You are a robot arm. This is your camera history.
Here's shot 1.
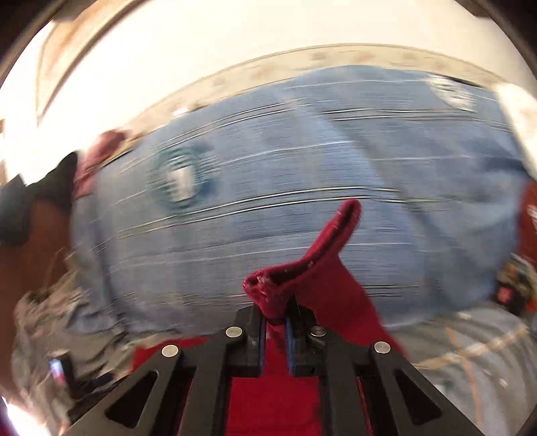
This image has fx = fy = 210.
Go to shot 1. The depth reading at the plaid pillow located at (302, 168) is 29.8 cm.
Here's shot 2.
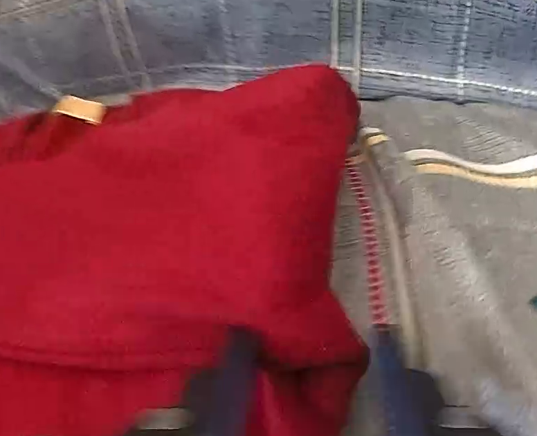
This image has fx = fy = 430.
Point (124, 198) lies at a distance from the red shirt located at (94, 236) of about 2.0 cm.
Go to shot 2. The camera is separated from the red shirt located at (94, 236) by 15.7 cm.
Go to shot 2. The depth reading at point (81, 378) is 13.6 cm.
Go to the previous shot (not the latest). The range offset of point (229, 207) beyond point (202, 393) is 29.4 cm.
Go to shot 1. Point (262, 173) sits 31.6 cm from the camera.
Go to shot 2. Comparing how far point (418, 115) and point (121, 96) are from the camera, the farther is point (121, 96).
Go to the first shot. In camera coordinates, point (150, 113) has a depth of 57.2 cm.
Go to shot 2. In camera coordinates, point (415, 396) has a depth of 8.8 cm.
